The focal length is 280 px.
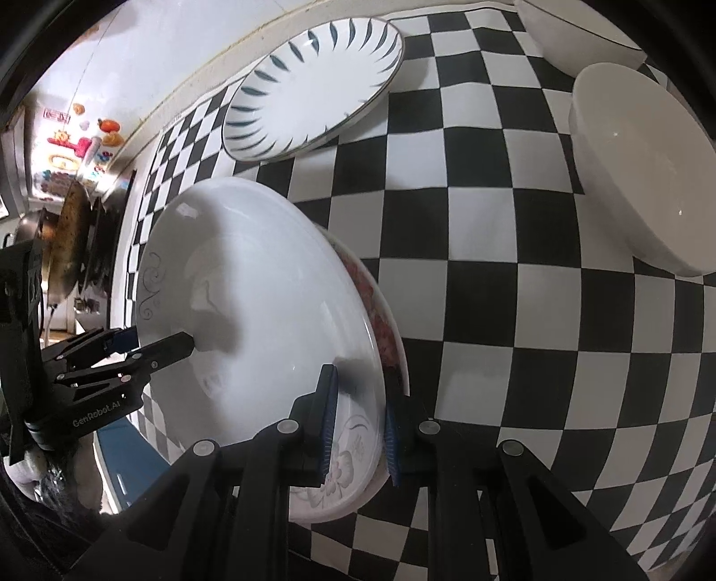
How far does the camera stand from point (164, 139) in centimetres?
29.2

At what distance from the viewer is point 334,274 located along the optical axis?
0.354 feet

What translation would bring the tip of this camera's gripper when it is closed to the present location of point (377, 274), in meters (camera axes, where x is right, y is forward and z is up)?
(0.009, 0.015, 0.052)

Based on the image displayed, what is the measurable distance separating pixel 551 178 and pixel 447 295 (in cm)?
8.7

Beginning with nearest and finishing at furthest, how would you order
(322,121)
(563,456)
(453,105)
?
(563,456)
(453,105)
(322,121)

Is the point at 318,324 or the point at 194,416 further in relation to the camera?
the point at 194,416

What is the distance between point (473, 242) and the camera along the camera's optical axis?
0.125 metres

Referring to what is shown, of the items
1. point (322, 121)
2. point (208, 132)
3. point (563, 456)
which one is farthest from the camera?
point (208, 132)

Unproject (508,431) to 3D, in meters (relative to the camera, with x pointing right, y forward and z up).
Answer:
(0.075, 0.113, -0.064)

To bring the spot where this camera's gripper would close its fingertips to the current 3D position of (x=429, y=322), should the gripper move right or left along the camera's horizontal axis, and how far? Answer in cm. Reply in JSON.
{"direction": "right", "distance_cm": 3.4}

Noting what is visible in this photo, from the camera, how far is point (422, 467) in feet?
0.215

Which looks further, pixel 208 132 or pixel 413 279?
pixel 208 132

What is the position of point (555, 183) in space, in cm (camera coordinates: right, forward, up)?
(10.2, 10.7, 6.3)

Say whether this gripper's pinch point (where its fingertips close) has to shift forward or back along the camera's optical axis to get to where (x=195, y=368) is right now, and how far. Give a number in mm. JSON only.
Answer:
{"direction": "forward", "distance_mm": 45}

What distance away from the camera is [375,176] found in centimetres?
14.6

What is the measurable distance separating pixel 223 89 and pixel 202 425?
363mm

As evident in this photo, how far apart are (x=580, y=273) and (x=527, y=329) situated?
0.041 m

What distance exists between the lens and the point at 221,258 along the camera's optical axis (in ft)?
0.497

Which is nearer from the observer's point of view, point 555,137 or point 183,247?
point 555,137

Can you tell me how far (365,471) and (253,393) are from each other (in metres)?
0.090

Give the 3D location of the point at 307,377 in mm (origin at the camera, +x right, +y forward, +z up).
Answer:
(-27, 140, -38)

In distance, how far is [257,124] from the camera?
19.1 centimetres

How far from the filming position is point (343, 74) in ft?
0.520

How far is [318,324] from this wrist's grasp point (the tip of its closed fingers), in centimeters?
3.3

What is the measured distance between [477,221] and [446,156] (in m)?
0.042

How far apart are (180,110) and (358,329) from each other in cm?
43.6

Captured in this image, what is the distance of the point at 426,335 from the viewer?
133mm
